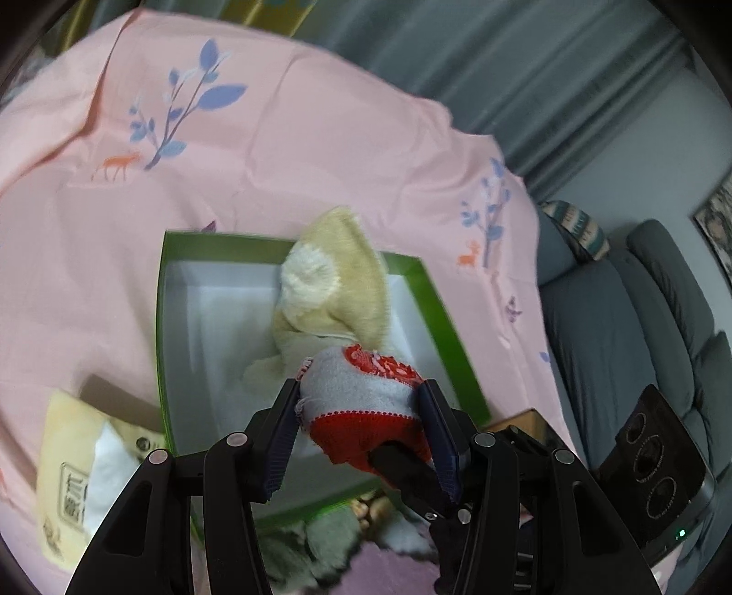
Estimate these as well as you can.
**Question:** So how far away from us is pixel (397, 301) in this picture in cm?
**Answer:** 34.7 cm

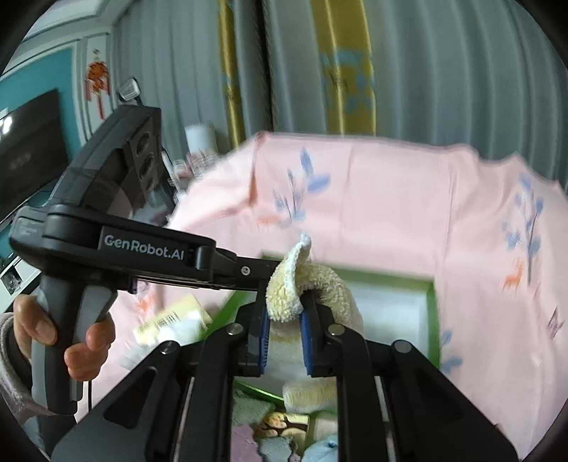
**Question:** So how far away from us is pixel (283, 98) in this picture in cm?
**Answer:** 84.8 cm

